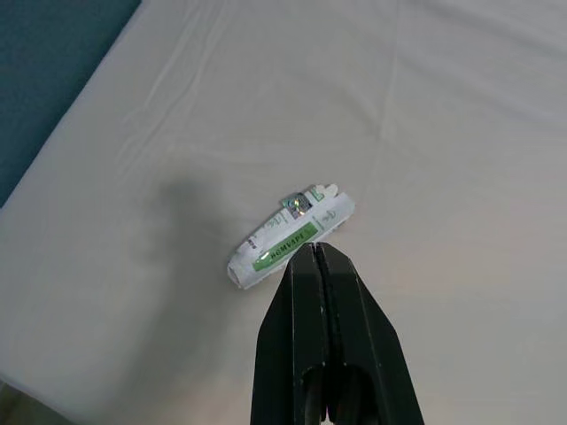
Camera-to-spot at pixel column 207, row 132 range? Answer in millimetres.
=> The camera is 394 millimetres from the spot at pixel column 207, row 132.
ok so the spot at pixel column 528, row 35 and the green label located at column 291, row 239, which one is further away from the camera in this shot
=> I'd go with the spot at pixel column 528, row 35.
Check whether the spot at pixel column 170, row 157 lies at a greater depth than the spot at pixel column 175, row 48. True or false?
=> false
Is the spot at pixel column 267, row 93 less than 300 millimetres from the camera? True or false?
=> false
